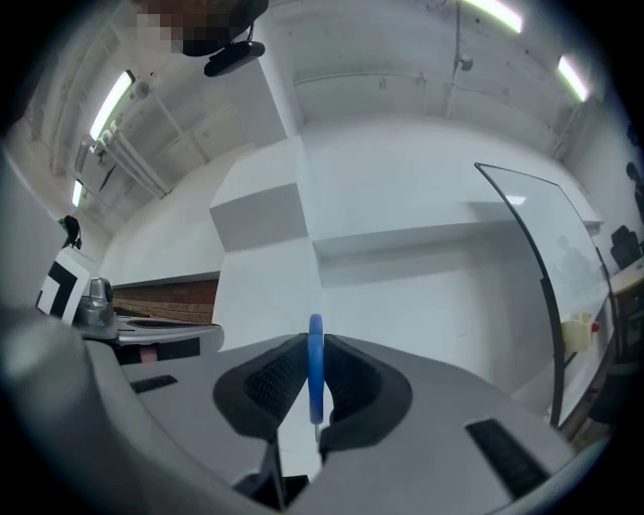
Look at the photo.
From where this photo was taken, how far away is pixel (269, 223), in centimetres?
55.8cm
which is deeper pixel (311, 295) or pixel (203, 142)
Pixel (203, 142)
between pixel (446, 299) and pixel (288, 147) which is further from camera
Pixel (288, 147)
